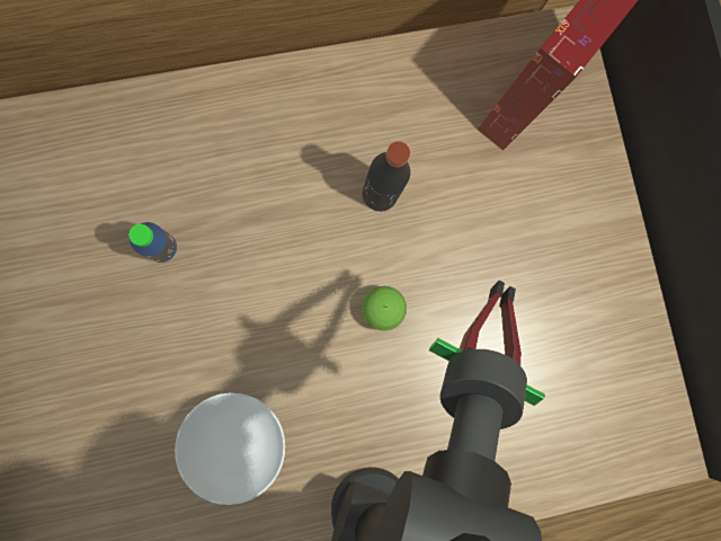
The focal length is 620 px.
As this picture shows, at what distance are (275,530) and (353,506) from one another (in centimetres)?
19.2

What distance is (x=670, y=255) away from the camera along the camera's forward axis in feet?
3.381

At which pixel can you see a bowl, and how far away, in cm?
[230,449], 96.1 cm

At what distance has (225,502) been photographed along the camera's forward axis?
0.917 metres

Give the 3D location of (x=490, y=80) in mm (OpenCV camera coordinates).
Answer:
(225, -328, 1063)

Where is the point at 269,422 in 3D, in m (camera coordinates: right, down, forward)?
(-0.140, 0.234, 0.953)

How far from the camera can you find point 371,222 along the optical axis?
1021mm

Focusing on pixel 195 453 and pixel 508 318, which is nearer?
pixel 508 318

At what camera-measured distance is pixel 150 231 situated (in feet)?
2.865

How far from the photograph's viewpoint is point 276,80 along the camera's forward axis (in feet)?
3.398

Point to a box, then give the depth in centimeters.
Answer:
(553, 67), 76.9 centimeters

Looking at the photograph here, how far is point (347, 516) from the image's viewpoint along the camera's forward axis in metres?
0.826

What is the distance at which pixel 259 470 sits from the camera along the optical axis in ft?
3.124

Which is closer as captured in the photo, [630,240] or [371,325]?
[371,325]

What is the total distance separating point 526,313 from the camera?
102.3cm

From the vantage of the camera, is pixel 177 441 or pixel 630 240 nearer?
pixel 177 441

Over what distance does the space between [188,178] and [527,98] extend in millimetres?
543

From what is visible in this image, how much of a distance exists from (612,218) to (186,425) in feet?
2.541

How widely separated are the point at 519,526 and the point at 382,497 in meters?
0.427

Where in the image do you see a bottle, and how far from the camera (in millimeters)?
[152, 241], 889 millimeters
